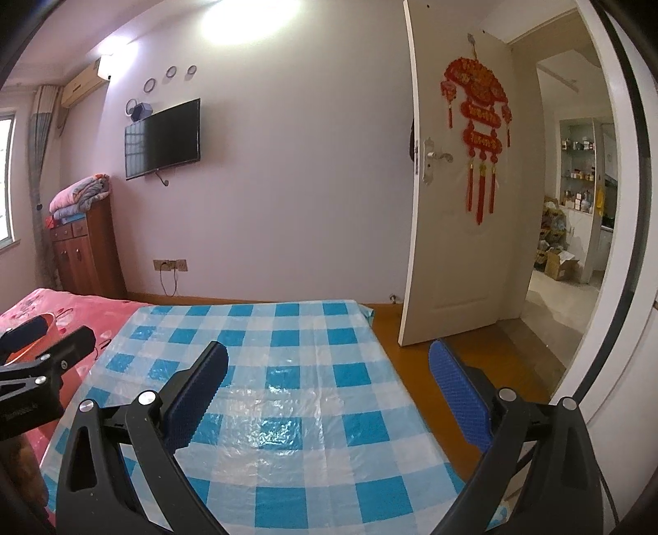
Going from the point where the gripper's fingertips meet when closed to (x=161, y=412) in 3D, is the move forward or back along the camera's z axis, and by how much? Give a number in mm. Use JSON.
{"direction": "back", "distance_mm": 70}

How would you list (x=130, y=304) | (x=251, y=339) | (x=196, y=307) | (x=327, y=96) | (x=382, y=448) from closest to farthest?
(x=382, y=448) → (x=251, y=339) → (x=196, y=307) → (x=130, y=304) → (x=327, y=96)

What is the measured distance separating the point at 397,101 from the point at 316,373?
1454 mm

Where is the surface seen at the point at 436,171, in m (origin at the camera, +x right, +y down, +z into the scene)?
(0.474, -0.451, 0.998)

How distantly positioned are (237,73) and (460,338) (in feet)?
7.060

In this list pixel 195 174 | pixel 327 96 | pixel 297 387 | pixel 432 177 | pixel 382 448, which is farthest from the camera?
pixel 195 174

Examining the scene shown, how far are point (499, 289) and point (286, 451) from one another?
1561 mm

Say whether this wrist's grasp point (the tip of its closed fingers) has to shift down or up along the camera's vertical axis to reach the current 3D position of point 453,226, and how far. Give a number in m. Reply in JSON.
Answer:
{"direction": "up", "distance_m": 0.259}

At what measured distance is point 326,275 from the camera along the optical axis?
1.604m

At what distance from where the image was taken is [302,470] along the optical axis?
22.7 centimetres

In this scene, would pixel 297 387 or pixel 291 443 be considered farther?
pixel 297 387

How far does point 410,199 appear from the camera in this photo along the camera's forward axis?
1398 mm

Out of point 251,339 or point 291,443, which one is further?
point 251,339

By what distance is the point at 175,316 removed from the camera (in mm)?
522

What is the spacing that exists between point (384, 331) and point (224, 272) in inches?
44.12

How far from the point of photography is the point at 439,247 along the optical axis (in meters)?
1.139

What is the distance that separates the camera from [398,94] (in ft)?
3.819

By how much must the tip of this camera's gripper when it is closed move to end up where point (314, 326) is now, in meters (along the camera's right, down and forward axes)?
(-0.035, 0.076, 0.397)

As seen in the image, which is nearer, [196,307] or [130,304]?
[196,307]

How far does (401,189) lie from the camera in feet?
4.524

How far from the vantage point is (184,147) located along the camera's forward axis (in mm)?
1243

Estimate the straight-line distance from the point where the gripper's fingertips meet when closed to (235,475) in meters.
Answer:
0.242

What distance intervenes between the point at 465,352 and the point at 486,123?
49.10 inches

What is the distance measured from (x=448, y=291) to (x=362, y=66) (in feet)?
4.543

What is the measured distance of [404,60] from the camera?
1.074 metres

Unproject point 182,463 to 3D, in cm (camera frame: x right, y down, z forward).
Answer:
(-18.3, 23.5, 20.5)

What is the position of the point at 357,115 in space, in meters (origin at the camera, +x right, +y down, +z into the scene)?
(0.154, -0.886, 1.233)
